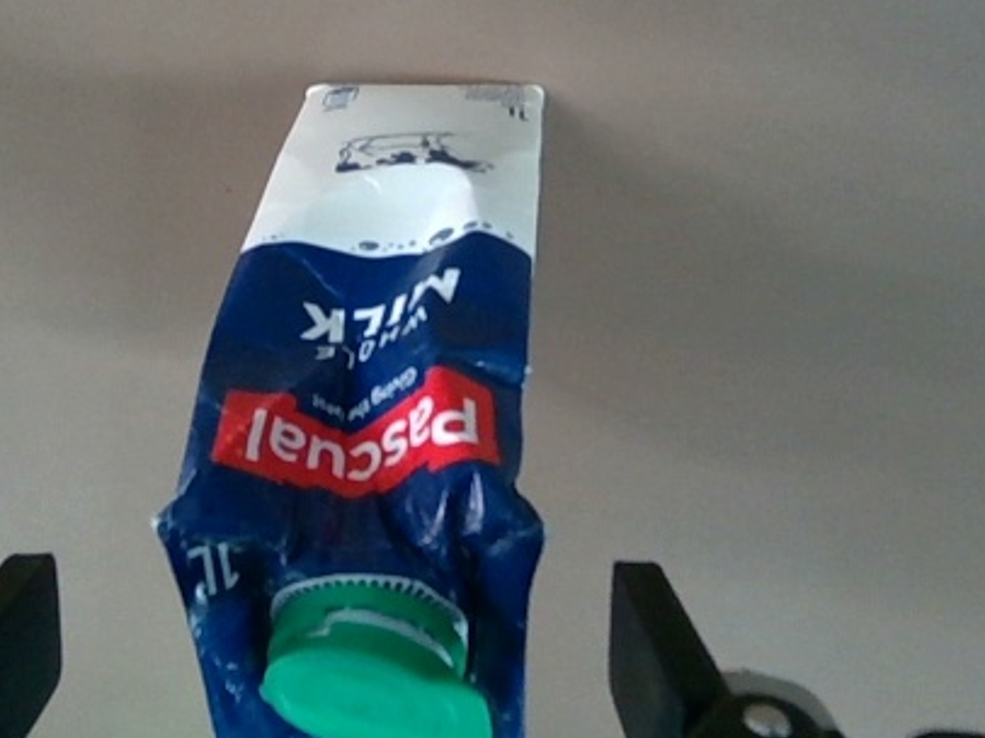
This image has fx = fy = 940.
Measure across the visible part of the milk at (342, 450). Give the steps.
Physical span ≈ 5.3 cm
Edges: (188, 450), (523, 452)
Span in the image = √((523 - 188)² + (452 - 450)²) = 335 px
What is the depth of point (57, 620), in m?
0.15
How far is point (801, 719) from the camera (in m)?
0.10
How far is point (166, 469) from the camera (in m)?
0.39
